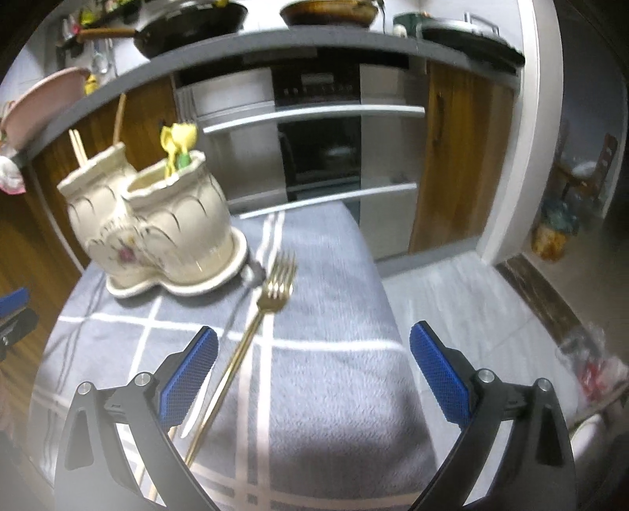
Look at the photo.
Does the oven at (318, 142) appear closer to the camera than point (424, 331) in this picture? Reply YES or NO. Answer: NO.
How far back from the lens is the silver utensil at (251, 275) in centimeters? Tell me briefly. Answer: 22.4 centimeters, roughly.
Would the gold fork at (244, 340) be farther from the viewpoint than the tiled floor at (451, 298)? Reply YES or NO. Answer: NO.
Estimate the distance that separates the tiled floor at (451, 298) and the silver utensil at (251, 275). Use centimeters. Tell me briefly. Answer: About 81.1 centimeters apart.
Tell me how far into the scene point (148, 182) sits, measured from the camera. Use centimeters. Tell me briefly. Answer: It's about 18.0 centimeters away.
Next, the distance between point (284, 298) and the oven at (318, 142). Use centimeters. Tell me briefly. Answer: About 41.7 centimeters.
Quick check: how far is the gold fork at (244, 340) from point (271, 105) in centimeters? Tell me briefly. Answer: I get 45.2 centimeters.
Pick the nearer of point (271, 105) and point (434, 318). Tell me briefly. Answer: Should be point (271, 105).
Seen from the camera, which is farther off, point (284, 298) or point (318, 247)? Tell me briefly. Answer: Point (318, 247) is further.
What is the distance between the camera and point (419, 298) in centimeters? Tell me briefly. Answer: 81.0 centimeters or so.
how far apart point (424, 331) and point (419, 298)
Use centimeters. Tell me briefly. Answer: It's about 79.2 centimeters.
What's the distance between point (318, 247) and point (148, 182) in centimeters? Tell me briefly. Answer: Estimated: 18.7 centimeters.
